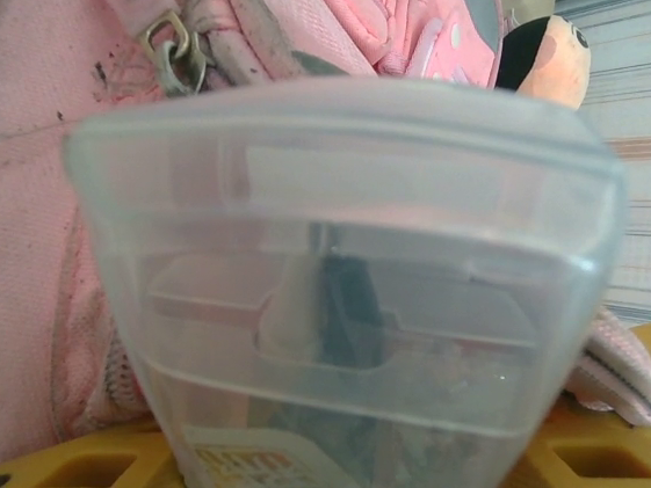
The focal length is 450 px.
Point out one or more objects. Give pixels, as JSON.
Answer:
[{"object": "clear plastic case", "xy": [340, 268]}]

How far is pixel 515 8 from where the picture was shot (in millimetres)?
535

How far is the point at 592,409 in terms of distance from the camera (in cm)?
7.5

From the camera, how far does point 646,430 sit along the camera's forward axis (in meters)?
0.07

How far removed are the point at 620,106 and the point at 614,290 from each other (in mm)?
262

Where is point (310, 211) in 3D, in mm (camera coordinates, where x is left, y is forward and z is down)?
(2, 51, -4)

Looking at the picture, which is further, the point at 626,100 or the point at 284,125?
the point at 626,100

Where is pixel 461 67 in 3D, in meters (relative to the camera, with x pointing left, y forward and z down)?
(-0.072, 0.240, -0.094)

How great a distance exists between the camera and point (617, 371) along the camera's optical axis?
0.220ft

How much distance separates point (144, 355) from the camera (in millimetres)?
61

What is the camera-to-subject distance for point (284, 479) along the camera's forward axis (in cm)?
6.3

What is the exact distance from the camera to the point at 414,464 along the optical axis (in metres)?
0.06

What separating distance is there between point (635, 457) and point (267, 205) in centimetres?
6.4

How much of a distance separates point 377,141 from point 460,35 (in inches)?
8.83

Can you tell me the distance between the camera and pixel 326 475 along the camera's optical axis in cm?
6.1

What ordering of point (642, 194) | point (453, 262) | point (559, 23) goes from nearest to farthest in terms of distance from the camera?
1. point (453, 262)
2. point (559, 23)
3. point (642, 194)

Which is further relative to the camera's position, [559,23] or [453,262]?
[559,23]

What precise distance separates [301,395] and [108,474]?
0.131 feet
